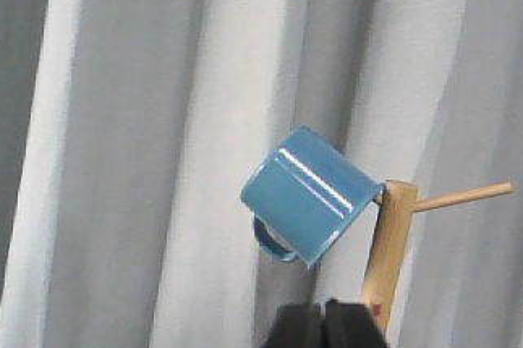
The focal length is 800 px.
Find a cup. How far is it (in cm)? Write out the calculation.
Location: (305, 195)
Opposite edges: (264, 162), (340, 232)
Apparent size = sqrt((340 - 264)^2 + (232 - 162)^2) = 103 px
True size: about 6.6 cm
Distance = focal length * true size / apparent size = 800 * 6.6 / 103 = 51.3 cm
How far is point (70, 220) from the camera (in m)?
0.675
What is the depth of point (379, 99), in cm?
64.0
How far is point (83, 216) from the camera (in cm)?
68.1
